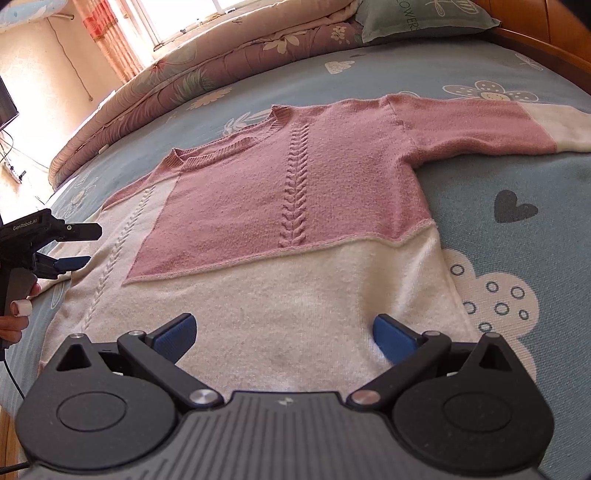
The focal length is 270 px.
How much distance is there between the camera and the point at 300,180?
0.245m

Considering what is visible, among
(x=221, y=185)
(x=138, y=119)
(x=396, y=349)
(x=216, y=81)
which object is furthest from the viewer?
(x=138, y=119)

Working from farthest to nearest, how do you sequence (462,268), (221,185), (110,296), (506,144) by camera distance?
(221,185)
(110,296)
(506,144)
(462,268)

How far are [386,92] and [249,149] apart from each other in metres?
0.224

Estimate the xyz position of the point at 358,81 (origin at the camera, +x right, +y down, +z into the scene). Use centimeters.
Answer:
(12.9, -30.7, 40.7)

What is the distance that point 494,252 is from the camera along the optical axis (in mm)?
141

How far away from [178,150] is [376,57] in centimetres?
49.0

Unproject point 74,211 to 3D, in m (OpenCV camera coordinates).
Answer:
(-0.527, -0.106, 0.532)

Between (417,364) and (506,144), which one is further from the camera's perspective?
(506,144)

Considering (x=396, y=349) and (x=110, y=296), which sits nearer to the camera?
(x=396, y=349)

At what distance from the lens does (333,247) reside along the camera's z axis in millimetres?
183

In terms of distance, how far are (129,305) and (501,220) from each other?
1.027 ft

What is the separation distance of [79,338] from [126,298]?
171 millimetres

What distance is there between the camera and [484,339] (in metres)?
0.072

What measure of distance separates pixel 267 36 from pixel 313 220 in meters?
0.850

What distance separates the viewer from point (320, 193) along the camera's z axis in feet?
0.736

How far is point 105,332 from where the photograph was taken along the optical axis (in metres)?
0.208

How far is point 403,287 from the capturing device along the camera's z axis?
5.77 inches

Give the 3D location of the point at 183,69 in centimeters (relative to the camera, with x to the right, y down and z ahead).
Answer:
(-36.2, -65.2, 76.3)

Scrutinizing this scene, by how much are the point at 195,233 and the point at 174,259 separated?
0.106ft

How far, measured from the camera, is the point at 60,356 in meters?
0.061

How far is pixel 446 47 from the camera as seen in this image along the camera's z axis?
459 millimetres

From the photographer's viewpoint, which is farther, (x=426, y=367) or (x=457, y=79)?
(x=457, y=79)
